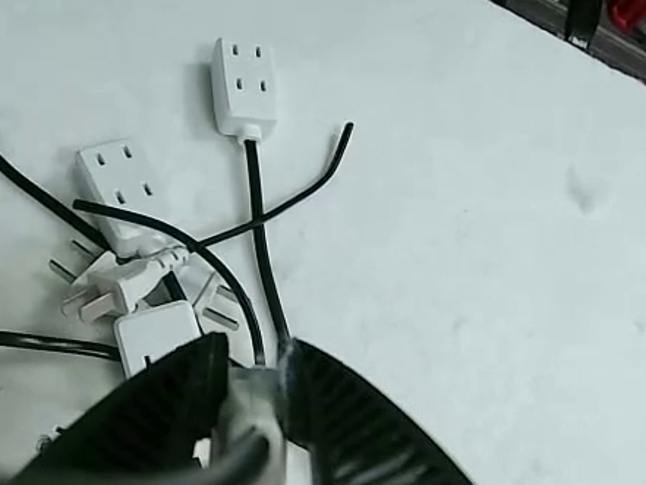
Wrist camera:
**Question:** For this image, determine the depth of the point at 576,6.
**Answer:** That's 177.5 cm.

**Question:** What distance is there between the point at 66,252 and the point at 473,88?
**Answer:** Roughly 25.8 cm.

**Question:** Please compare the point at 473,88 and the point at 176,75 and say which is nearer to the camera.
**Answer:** The point at 176,75 is in front.

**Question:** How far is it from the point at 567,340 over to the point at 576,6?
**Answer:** The distance is about 166.6 cm.

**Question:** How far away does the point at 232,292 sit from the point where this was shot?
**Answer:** About 28.3 cm from the camera.

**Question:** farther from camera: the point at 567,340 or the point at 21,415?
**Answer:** the point at 567,340

